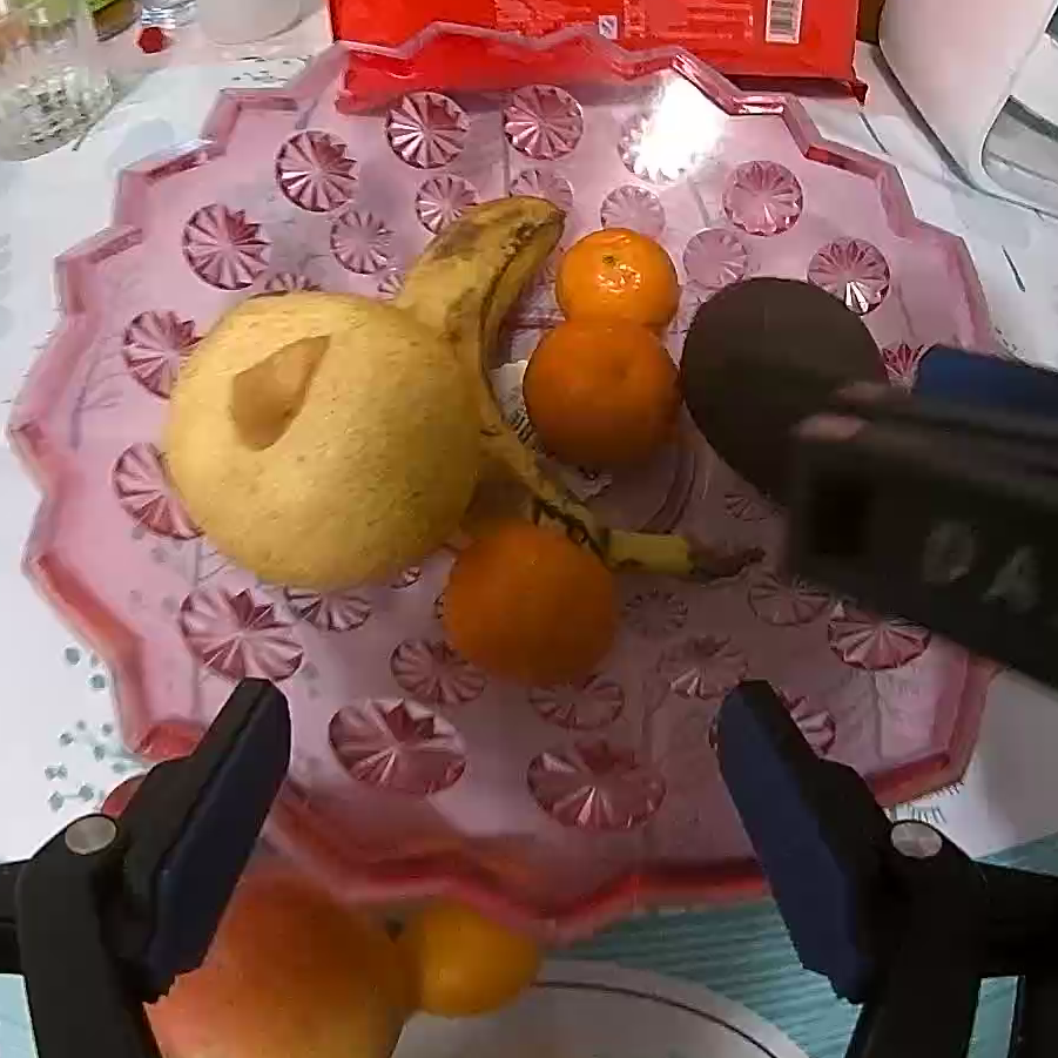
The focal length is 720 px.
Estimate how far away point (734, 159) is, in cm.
23.1
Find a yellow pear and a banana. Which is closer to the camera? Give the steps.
Yellow pear: at (319, 449), depth: about 13.3 cm
Banana: at (476, 269), depth: about 21.2 cm
Comparison: 13.3 < 21.2
Closer: yellow pear
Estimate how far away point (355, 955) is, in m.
0.123
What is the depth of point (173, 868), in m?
0.071
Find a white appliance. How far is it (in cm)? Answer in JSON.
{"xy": [1024, 46], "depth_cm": 22.7}
